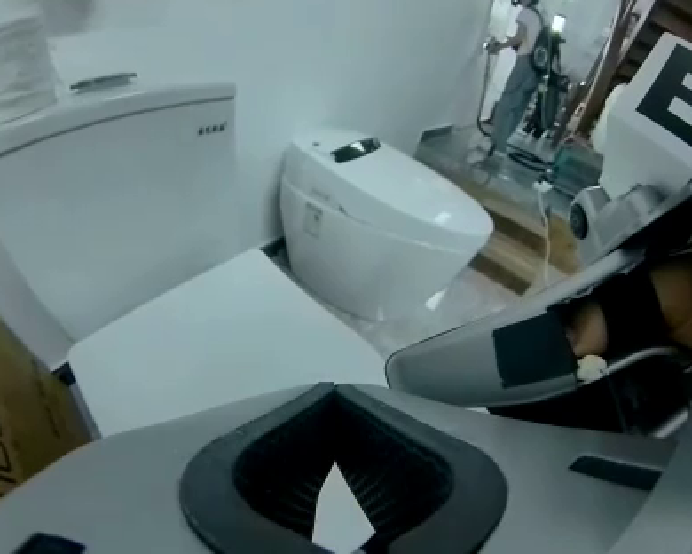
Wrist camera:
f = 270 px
Input: distance from the lid @ (x=217, y=341) to the spot at (x=139, y=102), in centimetres? Just the number.
Output: 32.2
Input: Which is nearer to the camera, would you say: the spot at (x=314, y=105) or the spot at (x=180, y=213)?
Output: spot at (x=180, y=213)
Input: Is the spot at (x=513, y=270) nearer the camera than the spot at (x=361, y=100) is? Return a boolean.
Output: False
